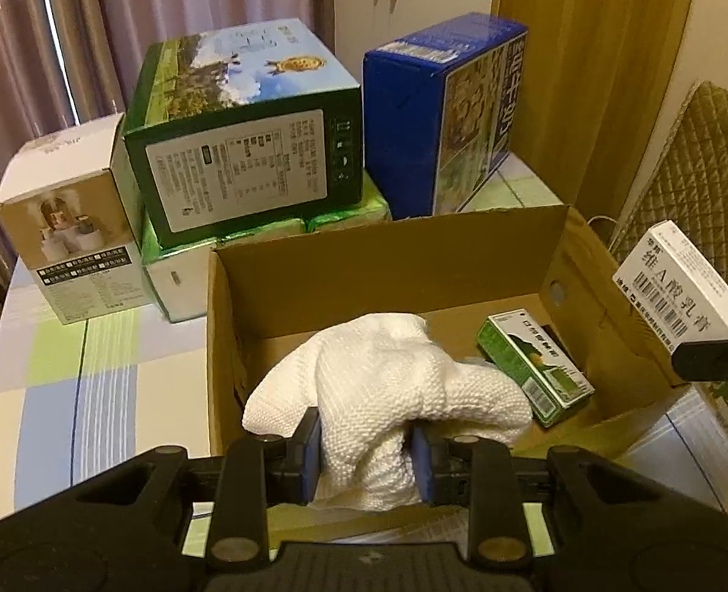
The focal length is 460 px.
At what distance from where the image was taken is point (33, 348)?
0.429m

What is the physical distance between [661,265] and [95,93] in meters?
1.385

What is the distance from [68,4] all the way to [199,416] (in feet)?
3.832

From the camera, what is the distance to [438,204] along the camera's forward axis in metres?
0.505

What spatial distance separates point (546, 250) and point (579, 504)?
1.330 feet

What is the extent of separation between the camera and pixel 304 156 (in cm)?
38.2

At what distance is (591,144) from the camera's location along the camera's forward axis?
815 millimetres

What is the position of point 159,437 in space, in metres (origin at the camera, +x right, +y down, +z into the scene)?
(-0.187, 0.128, 0.375)

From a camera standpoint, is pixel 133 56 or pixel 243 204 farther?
pixel 133 56

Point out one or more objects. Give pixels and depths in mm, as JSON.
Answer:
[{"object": "checked tablecloth", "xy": [76, 373], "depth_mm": 413}, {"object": "small white box", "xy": [76, 220], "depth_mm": 368}, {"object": "open cardboard box", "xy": [382, 281], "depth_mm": 422}, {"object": "green milk carton", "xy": [248, 128], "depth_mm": 344}, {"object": "white knitted cloth", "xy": [382, 391], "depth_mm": 131}, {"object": "blue milk carton", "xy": [443, 116], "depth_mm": 419}]

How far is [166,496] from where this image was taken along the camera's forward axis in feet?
0.244

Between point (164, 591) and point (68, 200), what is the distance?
0.411 metres

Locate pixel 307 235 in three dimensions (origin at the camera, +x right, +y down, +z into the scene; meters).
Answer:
(-0.045, -0.049, 0.362)

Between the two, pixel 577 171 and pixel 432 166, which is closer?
pixel 432 166

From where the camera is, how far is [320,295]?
1.368 feet

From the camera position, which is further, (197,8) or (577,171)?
(197,8)

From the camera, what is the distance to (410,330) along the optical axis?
162mm

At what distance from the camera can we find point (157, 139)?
32.2 centimetres
